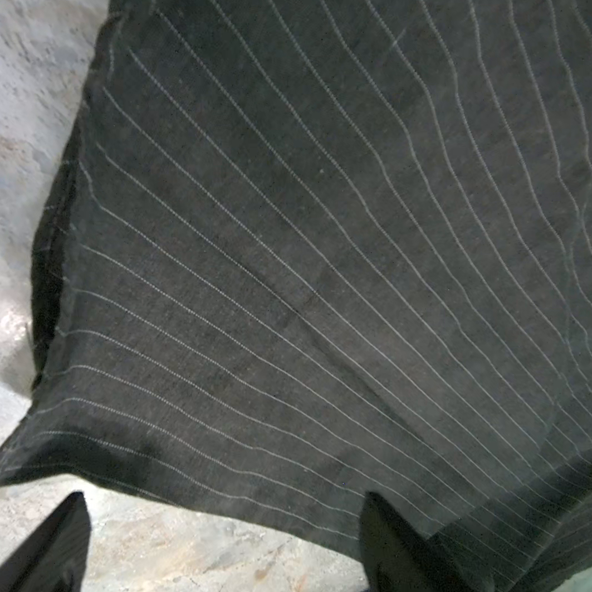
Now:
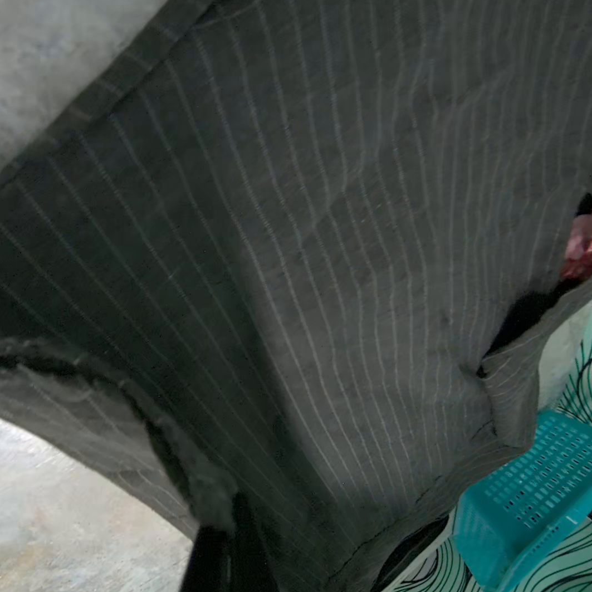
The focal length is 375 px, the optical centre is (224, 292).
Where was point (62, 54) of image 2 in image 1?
out of view
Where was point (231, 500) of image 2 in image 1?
on the gripper
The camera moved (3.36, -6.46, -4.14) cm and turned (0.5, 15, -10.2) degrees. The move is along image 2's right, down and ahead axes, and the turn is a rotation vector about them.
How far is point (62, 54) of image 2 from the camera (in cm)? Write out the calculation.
Same point in image 1: out of view, so can't triangulate
Depth by eye ≈ 11.2 cm
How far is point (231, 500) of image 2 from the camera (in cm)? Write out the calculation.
Same point in image 1: it moves with the camera, so can't triangulate
Depth by eye ≈ 8.8 cm
